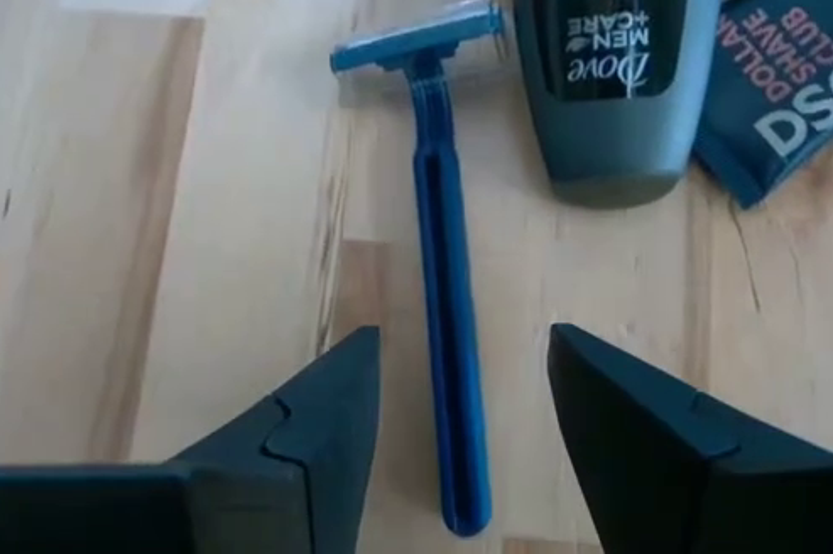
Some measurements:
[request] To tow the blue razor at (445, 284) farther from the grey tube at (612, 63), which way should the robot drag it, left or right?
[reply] left
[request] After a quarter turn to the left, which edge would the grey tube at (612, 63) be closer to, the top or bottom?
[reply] top
